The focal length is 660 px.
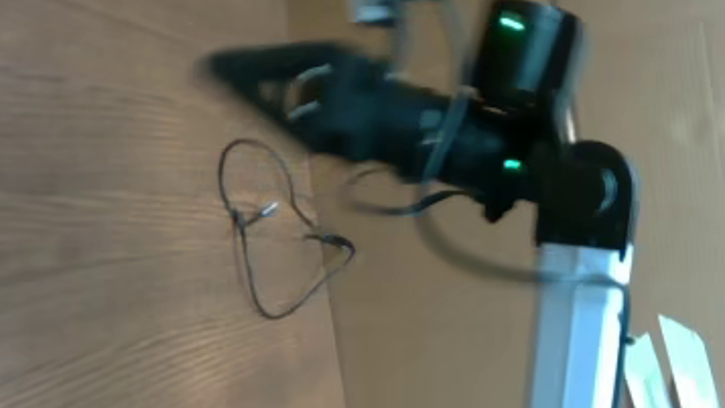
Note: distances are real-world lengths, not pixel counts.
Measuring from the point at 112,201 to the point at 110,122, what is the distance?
9.1cm

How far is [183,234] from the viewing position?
836mm

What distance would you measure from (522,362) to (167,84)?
0.659m

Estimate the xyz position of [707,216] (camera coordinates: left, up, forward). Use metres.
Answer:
(-0.485, -0.017, 0.908)

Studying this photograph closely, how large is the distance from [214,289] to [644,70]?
67.4 centimetres

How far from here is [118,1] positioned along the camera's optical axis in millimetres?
808

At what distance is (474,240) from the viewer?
1046 mm

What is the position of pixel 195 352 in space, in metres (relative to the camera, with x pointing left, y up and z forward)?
(0.207, -0.185, 0.816)

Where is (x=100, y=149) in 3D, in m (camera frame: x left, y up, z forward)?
(0.285, 0.058, 0.738)

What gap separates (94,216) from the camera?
71.4 centimetres

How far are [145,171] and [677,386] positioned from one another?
78.8 centimetres

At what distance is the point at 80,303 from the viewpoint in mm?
675

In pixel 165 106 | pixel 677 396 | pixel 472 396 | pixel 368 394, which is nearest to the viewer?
pixel 165 106

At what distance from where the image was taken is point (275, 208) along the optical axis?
1.040 metres

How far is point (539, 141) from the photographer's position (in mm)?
433

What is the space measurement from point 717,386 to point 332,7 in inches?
33.56

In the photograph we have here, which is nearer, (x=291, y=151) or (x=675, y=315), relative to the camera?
(x=675, y=315)

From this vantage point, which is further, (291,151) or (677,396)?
(291,151)

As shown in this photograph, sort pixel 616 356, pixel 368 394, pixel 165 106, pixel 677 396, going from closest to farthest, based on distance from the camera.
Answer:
pixel 616 356, pixel 165 106, pixel 677 396, pixel 368 394

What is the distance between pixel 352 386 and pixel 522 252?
385mm

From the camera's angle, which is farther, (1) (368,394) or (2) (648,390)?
(1) (368,394)

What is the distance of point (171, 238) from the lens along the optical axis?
2.675ft

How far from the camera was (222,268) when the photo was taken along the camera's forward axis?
891 mm
